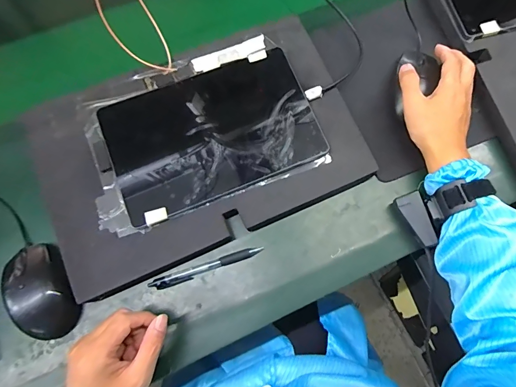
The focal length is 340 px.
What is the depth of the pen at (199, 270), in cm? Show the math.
Edge pixels: (149, 287), (264, 248)
True size across the line of sight ≈ 14.9 cm
Apparent size = √((264 − 149)² + (287 − 248)²) = 121 px
Depth = focal length × true size ÷ apparent size = 340 × 14.9 ÷ 121 = 41.9 cm
